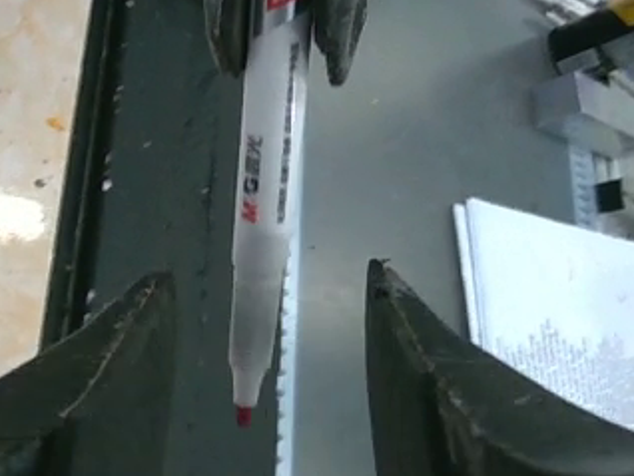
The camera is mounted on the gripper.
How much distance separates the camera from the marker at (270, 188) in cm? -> About 12.8 cm.
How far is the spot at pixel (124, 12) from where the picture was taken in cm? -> The camera is 39.1 cm from the spot at pixel (124, 12).
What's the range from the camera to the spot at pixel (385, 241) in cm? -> I'd estimate 50.7 cm.
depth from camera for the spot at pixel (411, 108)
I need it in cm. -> Close to 55.9 cm.
